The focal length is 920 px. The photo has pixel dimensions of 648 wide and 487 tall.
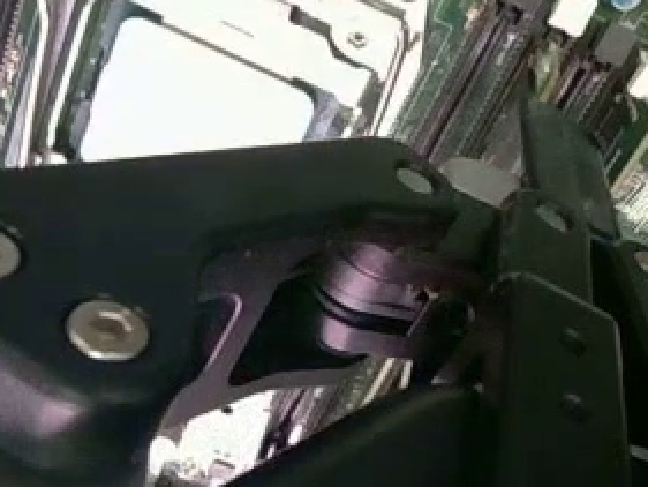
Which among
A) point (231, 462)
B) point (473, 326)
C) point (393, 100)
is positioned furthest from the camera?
point (231, 462)

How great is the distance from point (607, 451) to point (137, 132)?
148mm

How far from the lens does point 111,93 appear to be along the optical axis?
0.202 metres

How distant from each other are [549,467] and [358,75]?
0.424ft

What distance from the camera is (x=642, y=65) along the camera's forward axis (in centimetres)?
16.7

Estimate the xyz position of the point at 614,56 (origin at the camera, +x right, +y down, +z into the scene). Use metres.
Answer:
(0.055, -0.035, 0.165)

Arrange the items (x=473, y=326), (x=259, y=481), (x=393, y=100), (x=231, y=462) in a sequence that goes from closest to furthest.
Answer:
1. (x=259, y=481)
2. (x=473, y=326)
3. (x=393, y=100)
4. (x=231, y=462)

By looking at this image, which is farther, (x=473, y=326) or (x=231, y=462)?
(x=231, y=462)

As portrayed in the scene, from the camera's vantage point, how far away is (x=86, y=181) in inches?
3.60

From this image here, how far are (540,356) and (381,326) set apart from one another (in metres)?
0.029

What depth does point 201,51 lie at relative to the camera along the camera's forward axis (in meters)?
0.193

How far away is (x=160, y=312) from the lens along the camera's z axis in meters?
0.080

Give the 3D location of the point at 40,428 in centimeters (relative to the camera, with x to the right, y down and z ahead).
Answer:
(-2.0, 1.3, 7.2)

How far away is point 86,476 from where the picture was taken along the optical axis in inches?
2.93

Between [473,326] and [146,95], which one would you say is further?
[146,95]

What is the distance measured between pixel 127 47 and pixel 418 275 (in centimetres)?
10.5

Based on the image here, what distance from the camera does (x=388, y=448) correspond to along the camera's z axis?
8.0 centimetres

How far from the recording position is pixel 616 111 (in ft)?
0.584

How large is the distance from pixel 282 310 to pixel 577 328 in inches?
1.38

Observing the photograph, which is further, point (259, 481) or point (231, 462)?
point (231, 462)

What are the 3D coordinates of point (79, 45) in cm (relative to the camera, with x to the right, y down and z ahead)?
(-5.0, -4.2, 20.0)

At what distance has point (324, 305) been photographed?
113mm
